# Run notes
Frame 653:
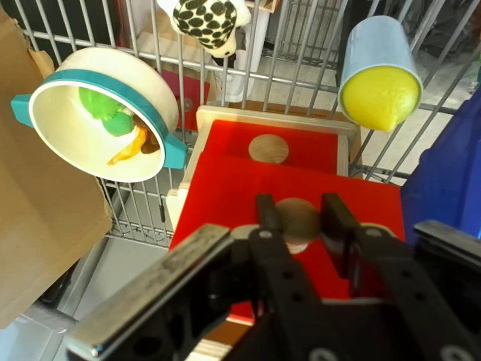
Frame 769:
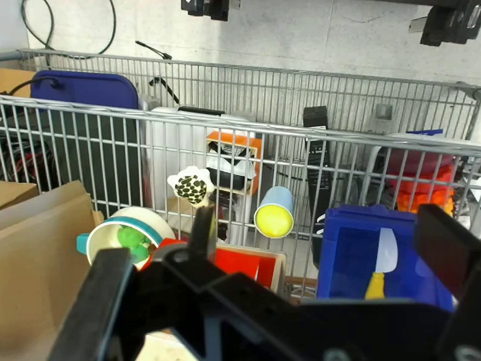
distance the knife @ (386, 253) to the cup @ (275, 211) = 0.172m.
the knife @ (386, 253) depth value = 0.487m.
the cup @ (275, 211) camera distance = 0.438m.
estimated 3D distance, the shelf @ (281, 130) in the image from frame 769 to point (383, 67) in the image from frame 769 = 0.729m.
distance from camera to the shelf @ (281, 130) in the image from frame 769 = 0.483m.
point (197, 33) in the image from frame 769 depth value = 1.142m.
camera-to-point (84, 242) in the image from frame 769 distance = 0.548m.
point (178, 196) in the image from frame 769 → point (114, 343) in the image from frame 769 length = 0.436m.
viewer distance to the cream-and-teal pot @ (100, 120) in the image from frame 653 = 0.364m.
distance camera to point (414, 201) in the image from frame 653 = 0.325m.
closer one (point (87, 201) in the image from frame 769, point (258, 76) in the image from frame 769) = Point (87, 201) in the image from frame 769.
